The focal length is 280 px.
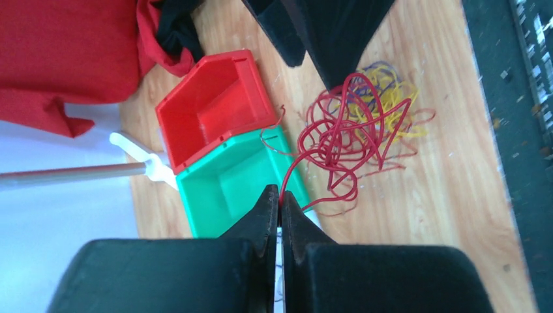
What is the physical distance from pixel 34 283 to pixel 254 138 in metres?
0.506

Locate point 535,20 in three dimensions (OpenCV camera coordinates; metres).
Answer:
(0.227, -0.124, 0.249)

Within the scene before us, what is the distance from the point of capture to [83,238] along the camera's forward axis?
0.580 m

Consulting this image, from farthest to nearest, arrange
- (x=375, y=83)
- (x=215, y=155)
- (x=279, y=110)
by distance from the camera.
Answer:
(x=279, y=110) > (x=215, y=155) > (x=375, y=83)

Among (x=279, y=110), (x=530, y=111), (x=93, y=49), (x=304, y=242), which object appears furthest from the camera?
(x=93, y=49)

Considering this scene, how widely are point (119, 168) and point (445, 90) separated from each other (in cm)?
51.1

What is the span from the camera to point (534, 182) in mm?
262

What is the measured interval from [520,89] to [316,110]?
21.2cm

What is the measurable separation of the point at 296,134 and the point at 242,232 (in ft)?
1.041

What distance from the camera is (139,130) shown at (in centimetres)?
63.1

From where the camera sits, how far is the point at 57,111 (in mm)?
486

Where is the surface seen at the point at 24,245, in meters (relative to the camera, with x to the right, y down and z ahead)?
(-0.468, 0.157, 0.507)

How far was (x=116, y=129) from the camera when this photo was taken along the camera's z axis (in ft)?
2.217

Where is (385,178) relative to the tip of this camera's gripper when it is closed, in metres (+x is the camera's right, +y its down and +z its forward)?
(0.123, 0.004, 0.180)

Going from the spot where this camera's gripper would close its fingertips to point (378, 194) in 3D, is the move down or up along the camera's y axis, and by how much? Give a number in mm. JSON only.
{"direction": "down", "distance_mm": 24}

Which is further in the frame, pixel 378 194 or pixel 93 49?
pixel 93 49

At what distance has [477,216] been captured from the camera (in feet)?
0.919

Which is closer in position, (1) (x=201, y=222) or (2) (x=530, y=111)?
(2) (x=530, y=111)

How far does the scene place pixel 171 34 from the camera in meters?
0.450

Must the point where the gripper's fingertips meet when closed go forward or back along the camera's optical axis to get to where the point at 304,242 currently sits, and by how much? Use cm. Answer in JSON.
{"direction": "back", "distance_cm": 7.1}

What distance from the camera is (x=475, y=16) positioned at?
0.908 feet

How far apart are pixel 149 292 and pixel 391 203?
331mm

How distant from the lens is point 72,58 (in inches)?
17.97

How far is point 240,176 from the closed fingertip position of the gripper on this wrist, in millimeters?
316

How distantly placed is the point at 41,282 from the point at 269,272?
67.0 centimetres

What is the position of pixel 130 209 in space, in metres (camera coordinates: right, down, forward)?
(-0.360, 0.120, 0.668)

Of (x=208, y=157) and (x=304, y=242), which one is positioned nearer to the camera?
(x=304, y=242)
